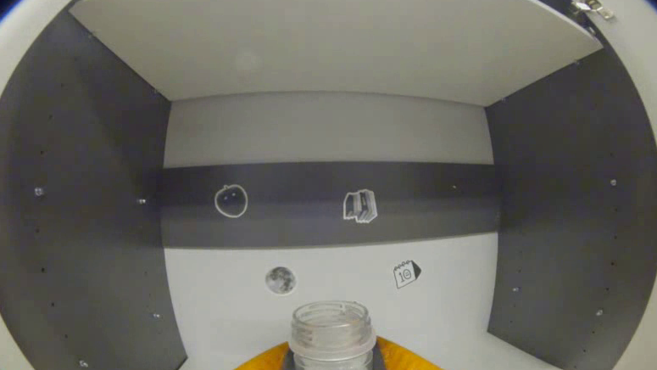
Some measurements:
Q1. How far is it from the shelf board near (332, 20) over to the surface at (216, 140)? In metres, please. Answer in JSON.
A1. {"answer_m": 0.224}

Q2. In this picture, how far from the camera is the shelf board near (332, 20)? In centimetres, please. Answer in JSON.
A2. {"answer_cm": 20.3}

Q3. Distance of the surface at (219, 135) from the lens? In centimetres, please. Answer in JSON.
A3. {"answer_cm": 33.6}

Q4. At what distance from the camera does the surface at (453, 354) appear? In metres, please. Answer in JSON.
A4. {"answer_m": 0.312}

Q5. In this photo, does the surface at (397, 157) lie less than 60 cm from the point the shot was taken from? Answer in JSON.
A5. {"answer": true}

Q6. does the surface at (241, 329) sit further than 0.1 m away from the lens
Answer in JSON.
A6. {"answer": true}

